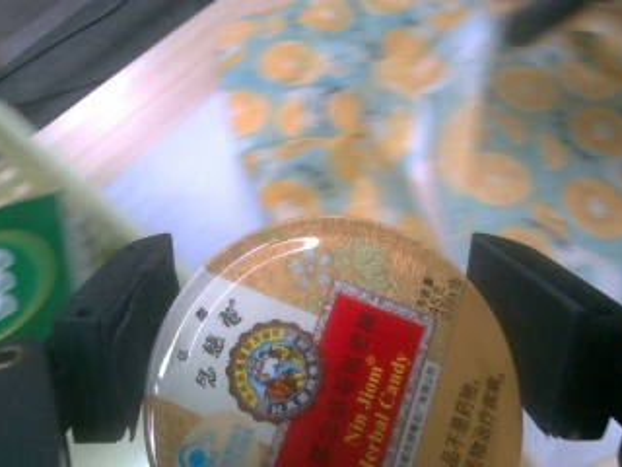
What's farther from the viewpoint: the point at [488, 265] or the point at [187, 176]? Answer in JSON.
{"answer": "point at [187, 176]"}

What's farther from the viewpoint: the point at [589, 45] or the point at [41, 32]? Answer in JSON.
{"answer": "point at [41, 32]"}

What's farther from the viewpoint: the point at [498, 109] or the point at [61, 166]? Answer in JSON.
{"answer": "point at [498, 109]"}

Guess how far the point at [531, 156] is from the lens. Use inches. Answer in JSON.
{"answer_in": 12.8}

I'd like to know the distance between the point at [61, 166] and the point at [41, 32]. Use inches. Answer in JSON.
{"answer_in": 58.5}

